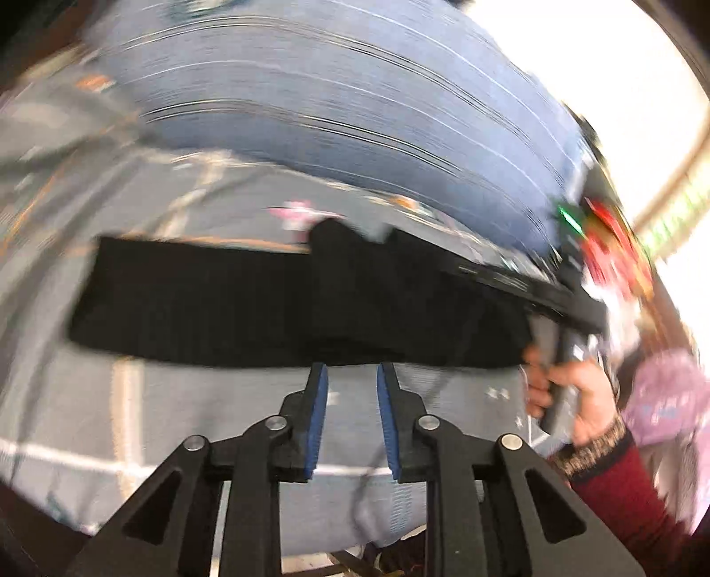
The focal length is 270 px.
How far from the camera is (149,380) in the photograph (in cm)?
15.4

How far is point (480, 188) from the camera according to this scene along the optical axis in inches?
20.59

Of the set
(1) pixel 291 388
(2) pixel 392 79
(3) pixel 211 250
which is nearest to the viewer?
(1) pixel 291 388

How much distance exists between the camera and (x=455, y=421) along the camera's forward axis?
0.254 meters

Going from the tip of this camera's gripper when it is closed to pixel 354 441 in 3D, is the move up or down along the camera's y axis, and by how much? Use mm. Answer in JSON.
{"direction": "down", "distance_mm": 81}

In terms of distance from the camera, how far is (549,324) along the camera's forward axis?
20.5 centimetres

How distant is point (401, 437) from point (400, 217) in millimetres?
404

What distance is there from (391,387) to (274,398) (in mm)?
128

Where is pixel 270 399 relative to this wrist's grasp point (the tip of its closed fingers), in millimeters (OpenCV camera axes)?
(-63, 41, 60)

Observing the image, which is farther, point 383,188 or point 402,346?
point 383,188

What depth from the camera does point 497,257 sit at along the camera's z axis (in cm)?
51.8

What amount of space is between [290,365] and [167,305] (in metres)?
0.113

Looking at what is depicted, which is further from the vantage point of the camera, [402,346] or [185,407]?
[402,346]

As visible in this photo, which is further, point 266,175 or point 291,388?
point 266,175

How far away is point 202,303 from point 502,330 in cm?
36.7

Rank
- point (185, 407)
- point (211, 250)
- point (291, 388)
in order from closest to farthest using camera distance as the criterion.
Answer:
1. point (185, 407)
2. point (291, 388)
3. point (211, 250)

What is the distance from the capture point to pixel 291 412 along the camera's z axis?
0.083 meters

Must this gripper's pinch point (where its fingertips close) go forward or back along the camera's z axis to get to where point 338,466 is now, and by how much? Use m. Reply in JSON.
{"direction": "forward", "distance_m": 0.057}

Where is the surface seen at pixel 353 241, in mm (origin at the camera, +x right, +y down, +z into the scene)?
(1, -64, 298)

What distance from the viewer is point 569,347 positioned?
0.187 metres

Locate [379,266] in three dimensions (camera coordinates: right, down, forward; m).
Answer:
(0.028, -0.034, 0.289)

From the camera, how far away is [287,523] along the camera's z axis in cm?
15.0

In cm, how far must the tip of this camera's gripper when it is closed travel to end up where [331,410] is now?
9.6

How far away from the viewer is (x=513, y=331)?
0.356m

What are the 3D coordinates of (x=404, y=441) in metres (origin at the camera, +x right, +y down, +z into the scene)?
(0.015, 0.041, 0.071)

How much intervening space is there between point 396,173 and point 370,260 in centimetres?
27.6

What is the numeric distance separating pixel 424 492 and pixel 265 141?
0.517 m
